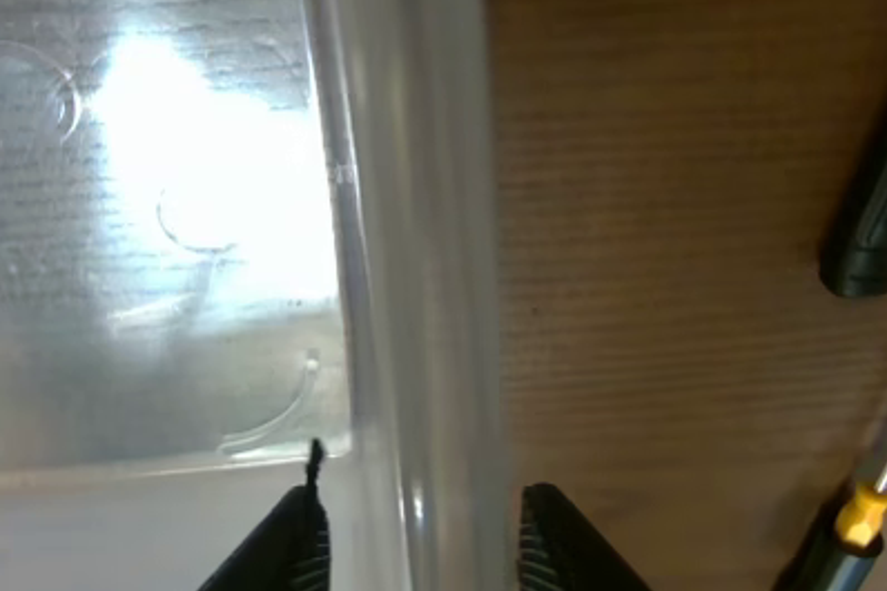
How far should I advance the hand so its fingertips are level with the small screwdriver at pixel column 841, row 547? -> Approximately 104 millimetres
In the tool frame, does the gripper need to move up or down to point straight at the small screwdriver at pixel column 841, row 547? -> Down
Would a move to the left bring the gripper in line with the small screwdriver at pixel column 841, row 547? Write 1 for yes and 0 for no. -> 0
